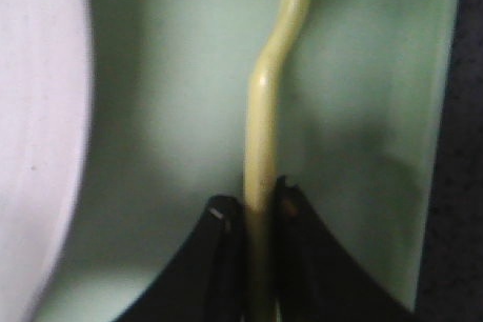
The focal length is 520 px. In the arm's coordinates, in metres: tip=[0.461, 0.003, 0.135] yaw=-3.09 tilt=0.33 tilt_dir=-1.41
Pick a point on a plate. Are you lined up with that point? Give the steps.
Plate: pixel (2, 57)
Spot straight below the gripper: (261, 234)
Offset right in the image: about -0.063 m
Offset up in the image: about 0.042 m
Image right, in the arm's axes = (cos(yaw), sin(yaw)) = (cos(-3.09), sin(-3.09)) = (-0.999, -0.052)
Image up, in the arm's axes = (-sin(yaw), cos(yaw)) = (0.052, -0.999)
Move = offset right * image right + offset up * image up = -0.063 * (-0.999, -0.052) + 0.042 * (0.052, -0.999) = (0.065, -0.039) m
New position = tip + move = (0.461, 0.003) + (0.065, -0.039) = (0.526, -0.036) m
Length of the move = sqrt(0.065^2 + (-0.039)^2) = 0.076 m
Lined up (within 0.02 m)? 0.076 >= 0.02, so no
